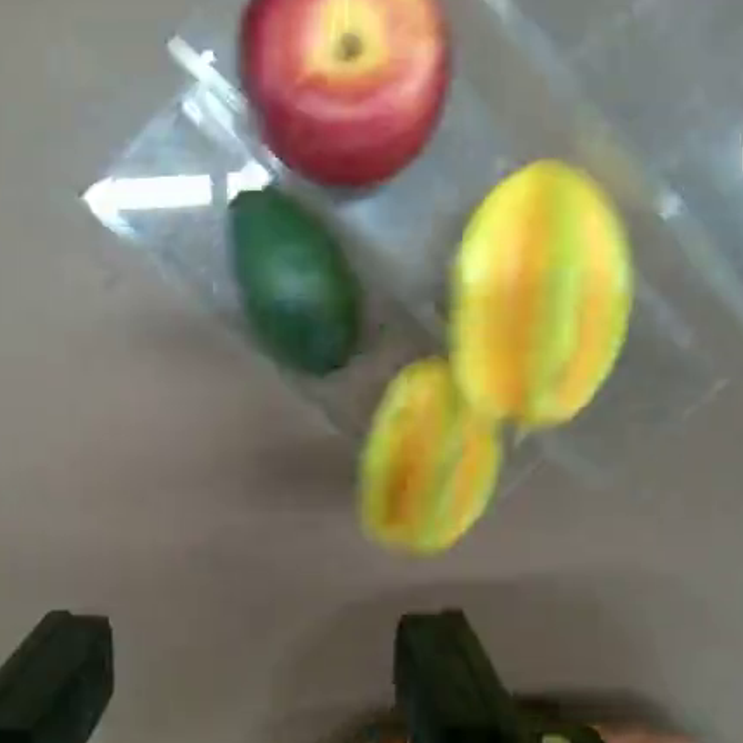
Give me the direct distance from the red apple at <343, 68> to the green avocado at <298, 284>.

4.3 in

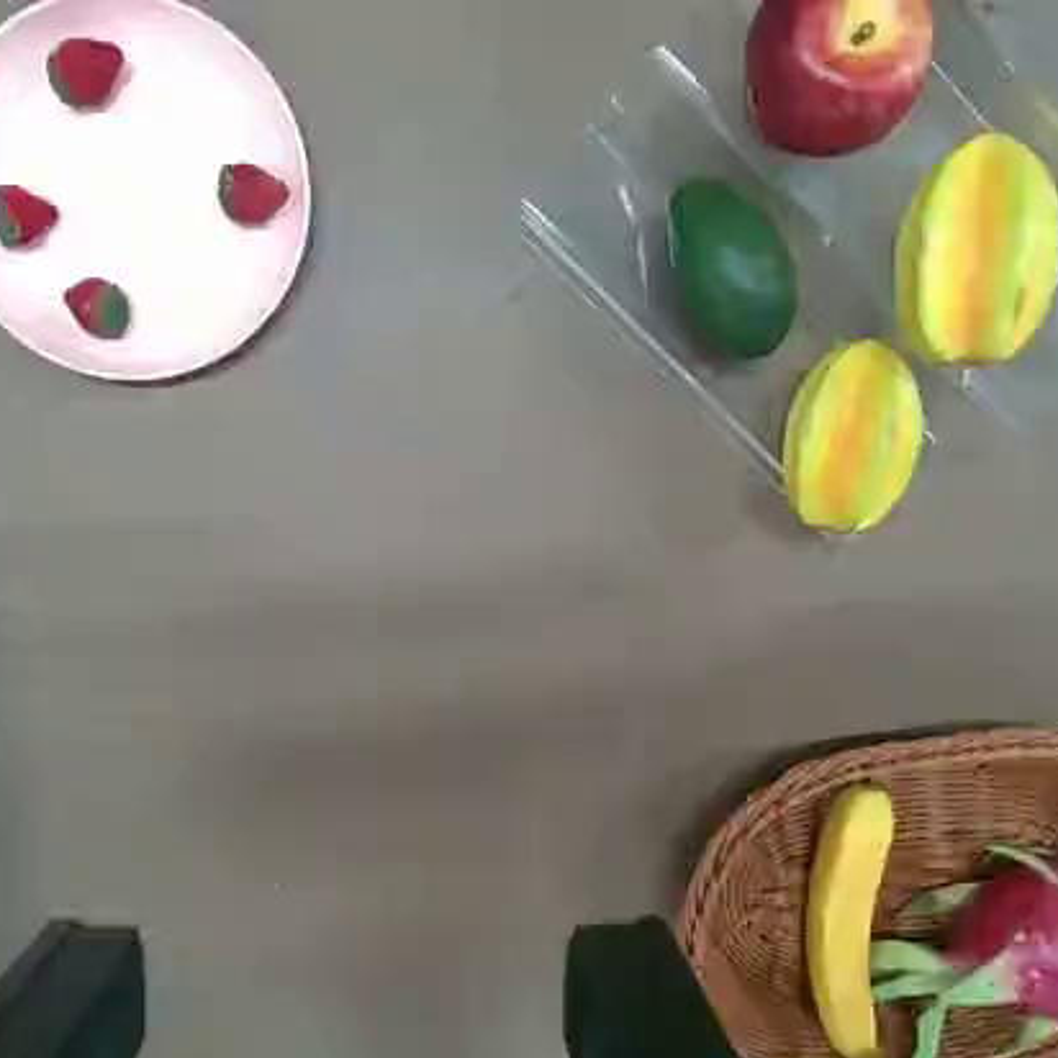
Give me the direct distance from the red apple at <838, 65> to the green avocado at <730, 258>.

4.1 in

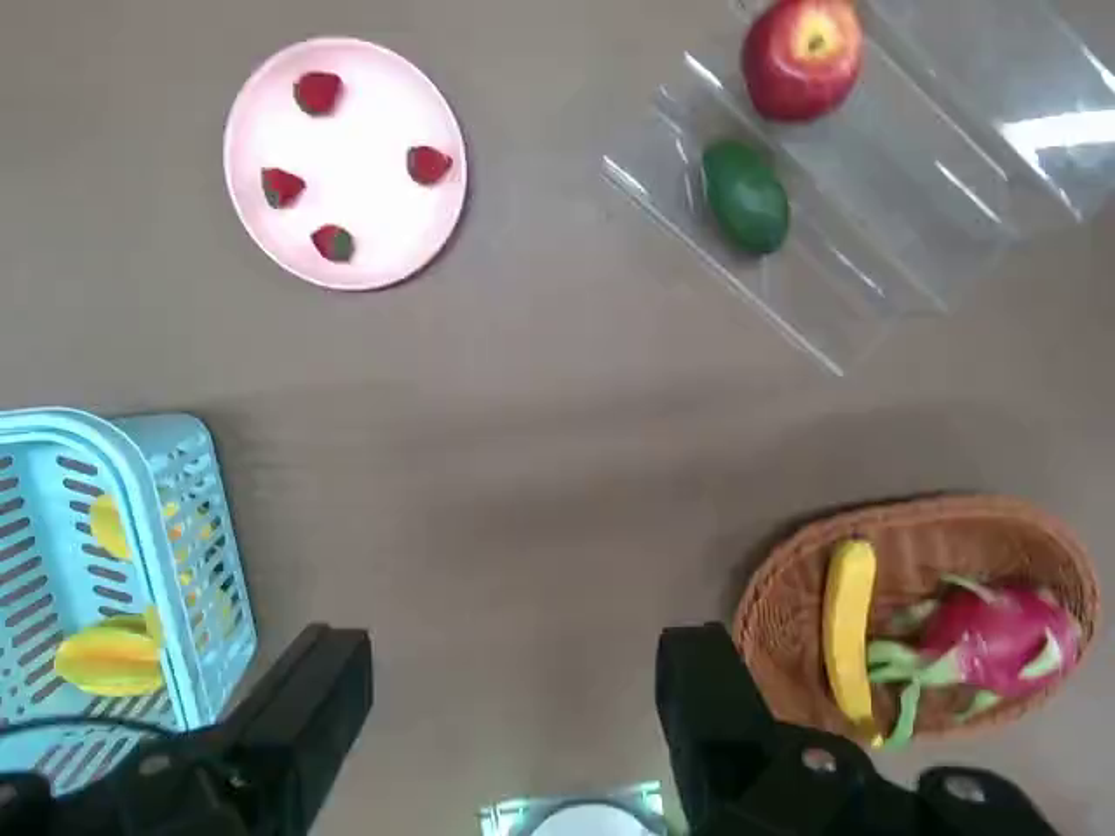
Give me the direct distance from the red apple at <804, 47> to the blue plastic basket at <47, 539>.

29.5 in

